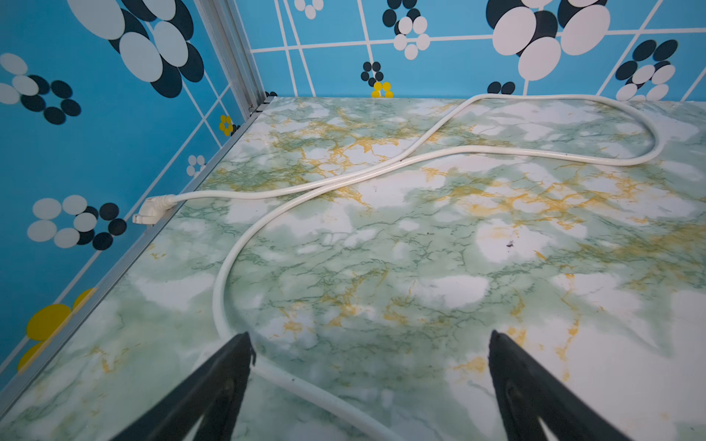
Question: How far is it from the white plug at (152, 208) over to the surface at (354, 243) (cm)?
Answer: 23.8 centimeters.

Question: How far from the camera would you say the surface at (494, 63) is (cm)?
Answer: 37.8 centimeters.

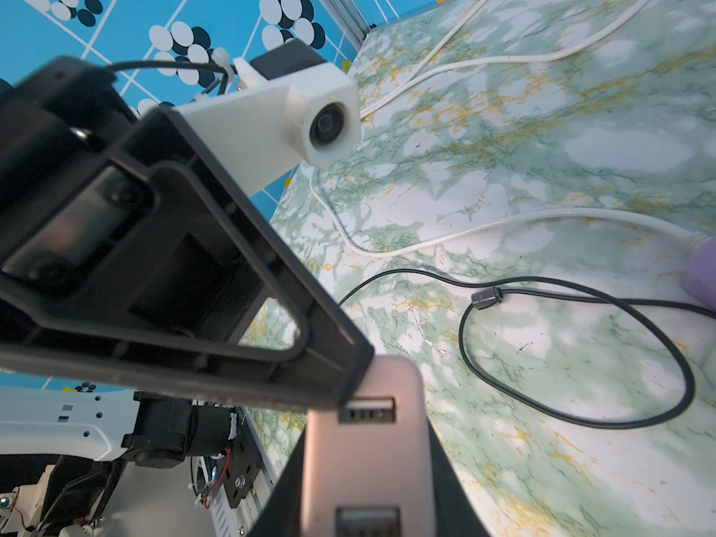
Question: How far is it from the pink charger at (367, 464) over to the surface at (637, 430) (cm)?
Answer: 22.9 centimeters.

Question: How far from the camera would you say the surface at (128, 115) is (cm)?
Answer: 8.2 centimeters.

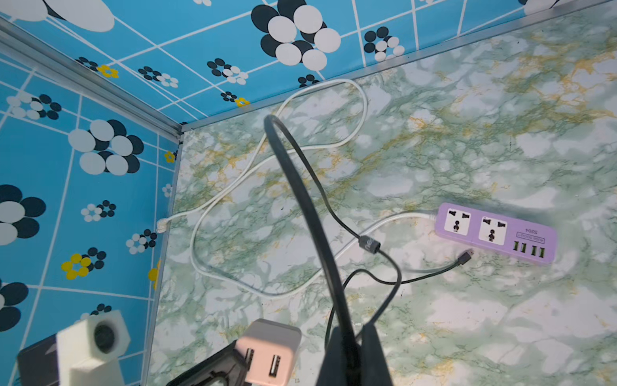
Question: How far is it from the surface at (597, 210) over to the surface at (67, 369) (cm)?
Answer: 58.4 centimeters.

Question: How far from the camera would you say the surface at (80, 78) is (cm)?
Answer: 63.4 centimeters.

